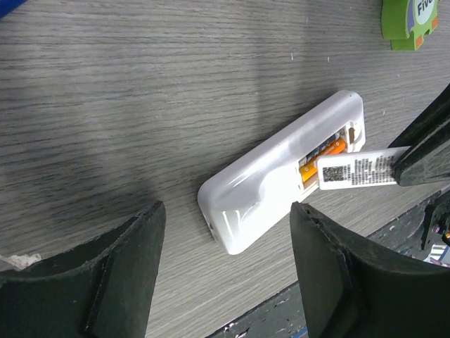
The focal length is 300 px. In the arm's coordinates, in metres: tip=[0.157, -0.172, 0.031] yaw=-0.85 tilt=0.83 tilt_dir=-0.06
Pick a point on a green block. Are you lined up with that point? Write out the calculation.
Green block: at (410, 15)
Where the gripper would land if lowered vertically: (223, 202)
Error right in the image ≈ 0.158 m
Error up in the image ≈ 0.101 m
Image right, in the arm's axes = (cos(yaw), sin(yaw)) = (cos(-0.85), sin(-0.85)) = (0.660, -0.751)
Image up, in the arm's axes = (-sin(yaw), cos(yaw)) = (0.751, 0.660)
Move = error right * image right + error up * image up = 0.158 * (0.660, -0.751) + 0.101 * (0.751, 0.660) = (0.180, -0.052) m
New position = tip + move = (0.157, -0.172) + (0.180, -0.052) = (0.337, -0.224) m
Distance to move = sqrt(0.180^2 + (-0.052)^2) = 0.187 m
Lined up (within 0.02 m)? 0.187 >= 0.02, so no
